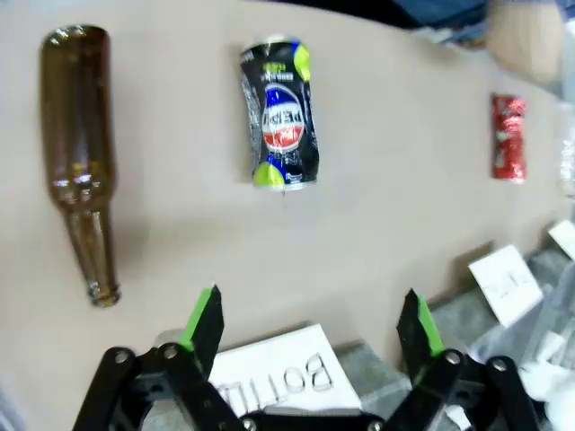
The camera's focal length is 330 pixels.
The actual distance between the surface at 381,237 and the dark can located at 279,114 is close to 0.192 metres.
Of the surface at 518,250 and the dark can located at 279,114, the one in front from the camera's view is the dark can located at 279,114.
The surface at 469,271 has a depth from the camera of 0.448 metres.
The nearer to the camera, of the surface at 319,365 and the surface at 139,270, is the surface at 139,270.
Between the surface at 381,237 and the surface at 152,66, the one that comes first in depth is the surface at 152,66.
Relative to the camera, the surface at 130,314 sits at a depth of 0.255 metres.
